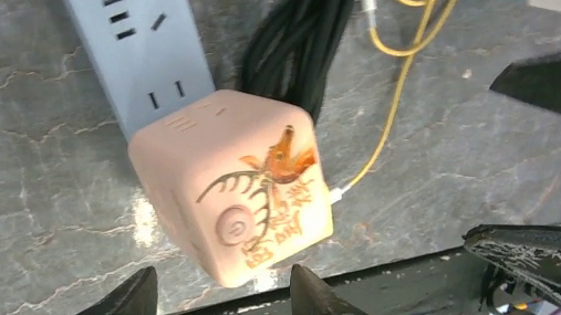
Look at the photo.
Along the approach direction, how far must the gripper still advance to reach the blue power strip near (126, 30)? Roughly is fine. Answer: Roughly 8cm.
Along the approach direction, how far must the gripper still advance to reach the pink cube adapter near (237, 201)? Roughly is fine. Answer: Roughly 2cm.
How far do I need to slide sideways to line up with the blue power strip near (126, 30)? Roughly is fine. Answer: Left 4cm.
